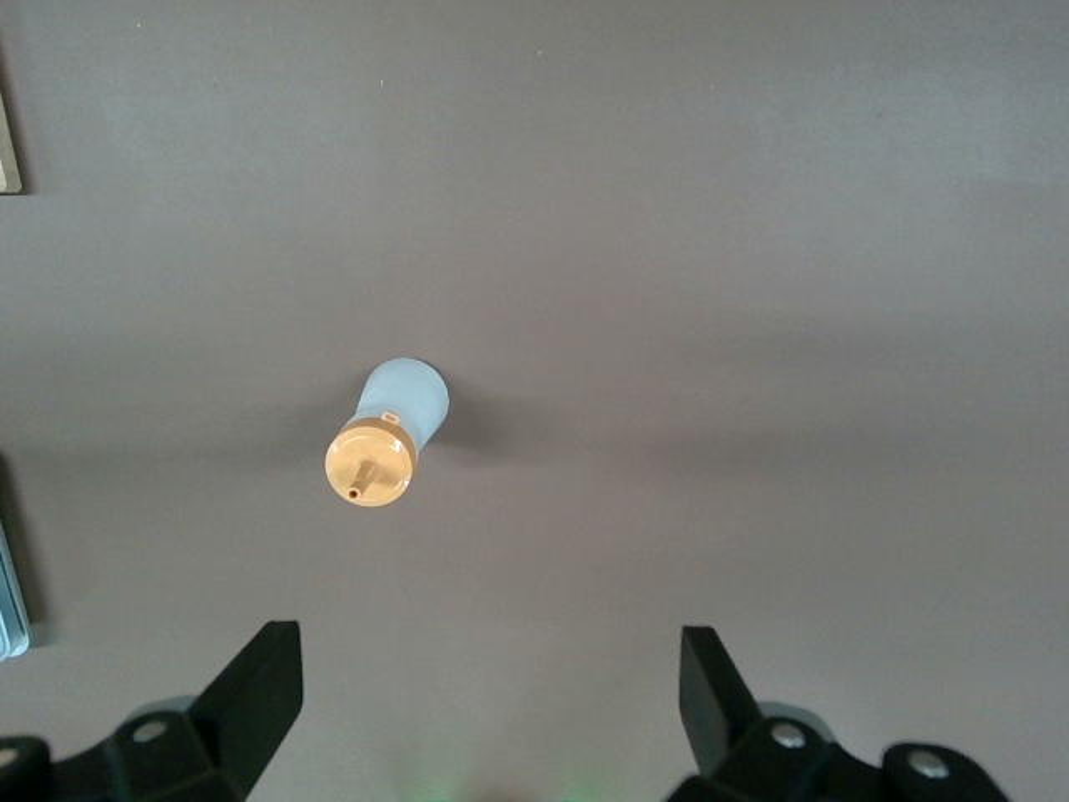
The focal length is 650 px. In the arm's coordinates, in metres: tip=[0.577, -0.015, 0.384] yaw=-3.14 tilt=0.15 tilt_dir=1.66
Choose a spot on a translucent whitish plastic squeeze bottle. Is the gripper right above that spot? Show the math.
Translucent whitish plastic squeeze bottle: pixel (373, 455)
Where the gripper would land: (514, 354)
Offset right in the image ≈ -0.084 m
Offset up in the image ≈ -0.031 m
Image right, in the arm's axes = (cos(yaw), sin(yaw)) = (cos(-3.14), sin(-3.14)) = (-1.000, -0.002)
Image up, in the arm's axes = (-sin(yaw), cos(yaw)) = (0.002, -1.000)
Move = offset right × image right + offset up × image up = -0.084 × (-1.000, -0.002) + (-0.031) × (0.002, -1.000) = (0.084, 0.031) m
Target = tip + move = (0.577, -0.015) + (0.084, 0.031) = (0.661, 0.016) m
Length of the move = √(0.084² + 0.031²) = 0.090 m
Lined up (within 0.02 m)? 0.090 ≥ 0.02, so no
